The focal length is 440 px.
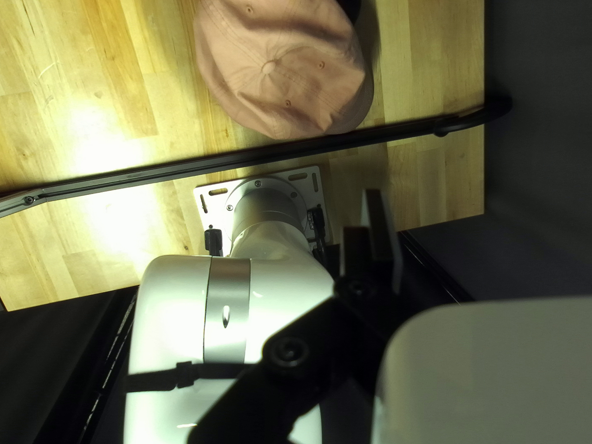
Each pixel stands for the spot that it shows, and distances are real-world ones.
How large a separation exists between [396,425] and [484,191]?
0.743 meters

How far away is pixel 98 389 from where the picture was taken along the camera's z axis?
1.076m

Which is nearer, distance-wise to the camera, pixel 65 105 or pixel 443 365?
pixel 443 365

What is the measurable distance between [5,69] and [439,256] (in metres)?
0.870

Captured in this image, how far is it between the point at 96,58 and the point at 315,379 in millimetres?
604

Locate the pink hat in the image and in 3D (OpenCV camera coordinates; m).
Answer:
(284, 68), at (-0.012, -0.166, 0.471)

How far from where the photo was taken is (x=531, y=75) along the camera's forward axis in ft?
1.815

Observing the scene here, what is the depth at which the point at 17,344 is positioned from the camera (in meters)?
1.245

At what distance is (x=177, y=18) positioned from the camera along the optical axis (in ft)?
1.876

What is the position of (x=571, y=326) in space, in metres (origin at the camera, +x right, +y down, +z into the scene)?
(0.046, 0.017, 0.069)

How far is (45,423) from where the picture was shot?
0.910m

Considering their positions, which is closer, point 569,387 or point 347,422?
point 569,387

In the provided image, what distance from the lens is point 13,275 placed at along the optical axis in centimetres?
67.3

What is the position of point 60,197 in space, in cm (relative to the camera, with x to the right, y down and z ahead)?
(-32.5, -3.3, 62.2)

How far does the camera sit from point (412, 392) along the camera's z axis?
0.063 metres

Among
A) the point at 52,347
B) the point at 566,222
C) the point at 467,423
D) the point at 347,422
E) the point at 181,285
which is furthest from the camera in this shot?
the point at 52,347

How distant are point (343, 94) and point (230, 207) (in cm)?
24.1

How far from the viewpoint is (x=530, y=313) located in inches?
2.85
